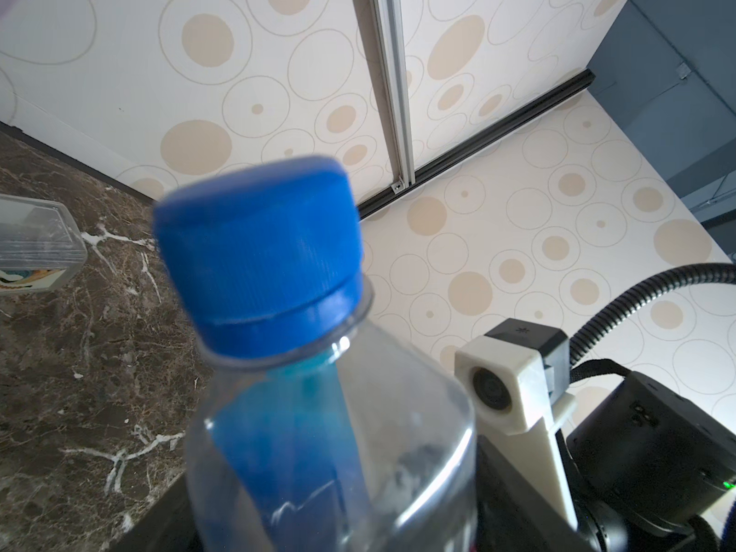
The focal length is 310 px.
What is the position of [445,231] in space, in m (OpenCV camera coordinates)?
(0.201, -0.109, 0.833)

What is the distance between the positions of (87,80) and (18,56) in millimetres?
53

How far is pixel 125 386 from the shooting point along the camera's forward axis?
284mm

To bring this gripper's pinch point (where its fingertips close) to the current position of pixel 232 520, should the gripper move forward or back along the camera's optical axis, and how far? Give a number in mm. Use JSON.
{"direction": "back", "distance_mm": 37}

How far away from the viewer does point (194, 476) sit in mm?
61

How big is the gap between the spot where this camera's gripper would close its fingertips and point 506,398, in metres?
0.078

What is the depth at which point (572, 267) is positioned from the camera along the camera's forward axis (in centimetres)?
76.7

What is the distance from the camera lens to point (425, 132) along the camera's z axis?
0.716 m

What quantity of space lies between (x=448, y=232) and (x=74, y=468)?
78.9 centimetres

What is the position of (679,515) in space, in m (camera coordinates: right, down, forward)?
(0.160, 0.115, 0.170)

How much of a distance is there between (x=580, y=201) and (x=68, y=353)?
970mm

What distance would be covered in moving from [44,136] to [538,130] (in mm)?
982

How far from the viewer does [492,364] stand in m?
0.137

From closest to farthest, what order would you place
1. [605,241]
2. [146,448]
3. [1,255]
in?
1. [1,255]
2. [146,448]
3. [605,241]

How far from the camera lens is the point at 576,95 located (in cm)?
83.3

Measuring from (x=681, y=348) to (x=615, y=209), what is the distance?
12.21 inches

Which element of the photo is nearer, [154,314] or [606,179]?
[154,314]

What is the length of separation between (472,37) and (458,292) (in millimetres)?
498

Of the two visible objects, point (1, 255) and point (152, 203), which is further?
point (152, 203)

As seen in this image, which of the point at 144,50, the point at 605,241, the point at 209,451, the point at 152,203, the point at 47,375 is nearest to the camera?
the point at 209,451

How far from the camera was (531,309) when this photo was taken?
2.519ft

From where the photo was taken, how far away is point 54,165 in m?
0.320

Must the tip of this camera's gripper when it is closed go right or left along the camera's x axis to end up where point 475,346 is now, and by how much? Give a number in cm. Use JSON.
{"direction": "right", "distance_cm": 5.8}

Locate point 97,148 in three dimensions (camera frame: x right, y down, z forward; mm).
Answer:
(-359, -158, 386)

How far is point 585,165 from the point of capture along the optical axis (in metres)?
0.802

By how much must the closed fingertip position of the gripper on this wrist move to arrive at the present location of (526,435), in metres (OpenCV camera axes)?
(0.079, 0.017, 0.051)

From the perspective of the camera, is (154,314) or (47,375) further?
(154,314)
